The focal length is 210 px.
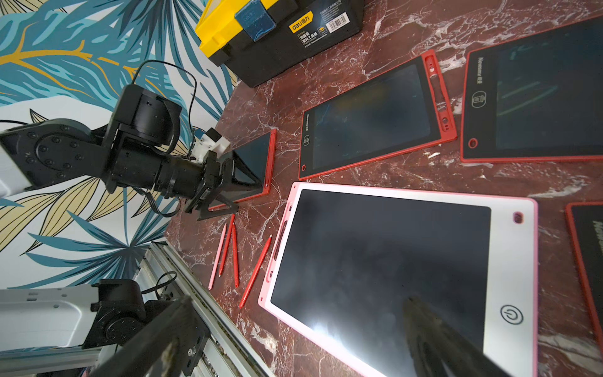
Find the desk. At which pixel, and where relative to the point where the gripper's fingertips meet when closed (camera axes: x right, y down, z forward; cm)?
[391, 172], offset (12.3, -6.6, 18.0)

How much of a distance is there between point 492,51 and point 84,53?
0.768 m

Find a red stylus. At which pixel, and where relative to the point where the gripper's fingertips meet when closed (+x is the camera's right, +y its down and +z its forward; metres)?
(256, 271), offset (-0.066, 0.081, 0.252)

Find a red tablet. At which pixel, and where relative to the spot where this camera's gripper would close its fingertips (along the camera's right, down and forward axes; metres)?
(252, 153), offset (-0.099, -0.117, 0.386)

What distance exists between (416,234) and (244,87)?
602 millimetres

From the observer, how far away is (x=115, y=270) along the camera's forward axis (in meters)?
0.589

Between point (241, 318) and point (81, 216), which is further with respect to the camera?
point (81, 216)

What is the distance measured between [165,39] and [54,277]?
63.3 centimetres

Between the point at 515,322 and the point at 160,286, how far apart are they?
0.569 m

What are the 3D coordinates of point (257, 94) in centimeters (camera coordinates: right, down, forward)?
(-10.7, -23.2, 58.0)

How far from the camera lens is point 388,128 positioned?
0.299 meters

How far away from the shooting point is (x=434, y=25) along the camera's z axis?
0.315m

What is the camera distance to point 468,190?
219 mm

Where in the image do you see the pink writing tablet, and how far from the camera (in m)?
(375, 254), 0.247 m

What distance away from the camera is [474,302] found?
0.606ft

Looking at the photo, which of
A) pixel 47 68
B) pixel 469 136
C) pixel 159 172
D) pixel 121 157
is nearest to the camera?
pixel 469 136

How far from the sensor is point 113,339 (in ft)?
1.019

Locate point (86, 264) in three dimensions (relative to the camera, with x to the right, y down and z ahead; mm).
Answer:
(-540, 190, 545)

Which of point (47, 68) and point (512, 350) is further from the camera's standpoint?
point (47, 68)

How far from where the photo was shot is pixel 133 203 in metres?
0.594

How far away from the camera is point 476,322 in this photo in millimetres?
179
